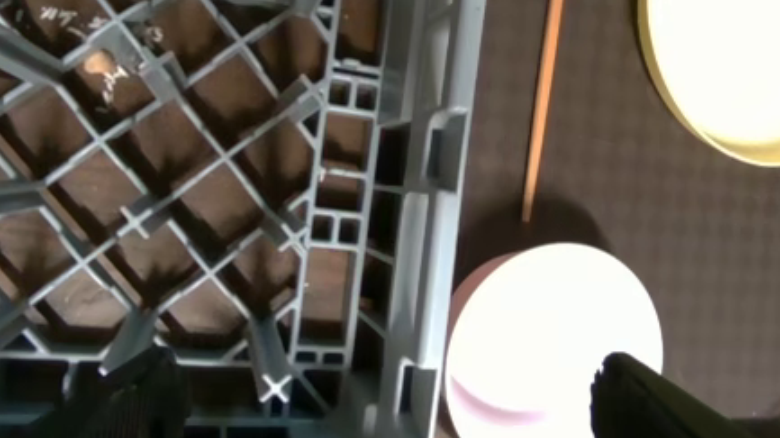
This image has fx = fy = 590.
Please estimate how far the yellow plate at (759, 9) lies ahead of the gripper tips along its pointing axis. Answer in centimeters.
Roughly 31.0 cm ahead of the tips.
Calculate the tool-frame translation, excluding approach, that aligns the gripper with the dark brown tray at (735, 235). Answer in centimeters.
To center the dark brown tray at (735, 235) on the tool axis, the gripper moves 22.0 cm to the right and 12.6 cm down.
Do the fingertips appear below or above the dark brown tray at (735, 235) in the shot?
In the shot, the fingertips are below the dark brown tray at (735, 235).
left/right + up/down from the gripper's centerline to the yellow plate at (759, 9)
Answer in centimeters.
23.6 cm to the right and 0.3 cm up to line up with the yellow plate at (759, 9).
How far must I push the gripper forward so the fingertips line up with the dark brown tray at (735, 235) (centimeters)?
24.6 cm forward.
